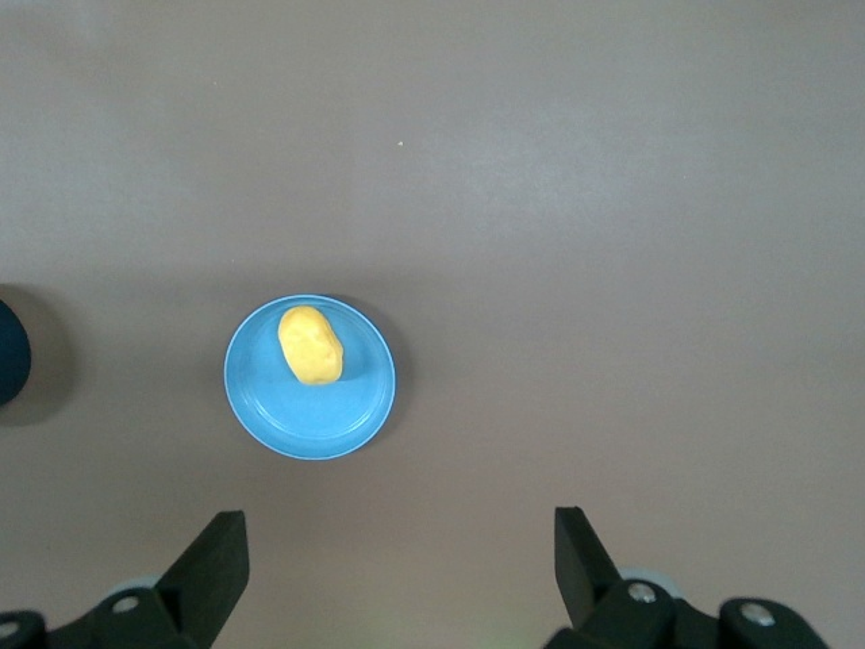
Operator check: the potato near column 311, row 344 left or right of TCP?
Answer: I'm going with left.
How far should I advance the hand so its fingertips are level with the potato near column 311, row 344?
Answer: Around 39.9 cm to go.
